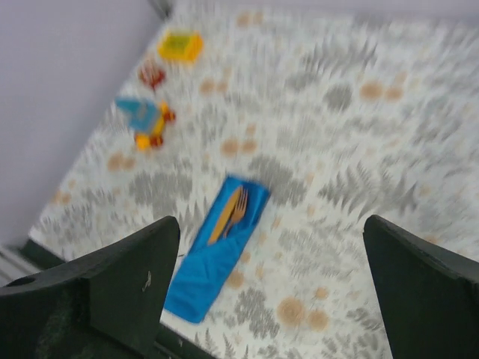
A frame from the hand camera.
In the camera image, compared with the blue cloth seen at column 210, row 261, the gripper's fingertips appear higher.
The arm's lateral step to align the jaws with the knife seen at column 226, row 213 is 8.1 centimetres left.
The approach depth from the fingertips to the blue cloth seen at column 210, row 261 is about 16.2 centimetres.
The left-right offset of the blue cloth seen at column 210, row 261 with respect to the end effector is 10.2 centimetres left.
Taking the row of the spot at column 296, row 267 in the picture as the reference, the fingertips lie above it.
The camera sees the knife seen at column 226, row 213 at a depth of 57.5 centimetres.
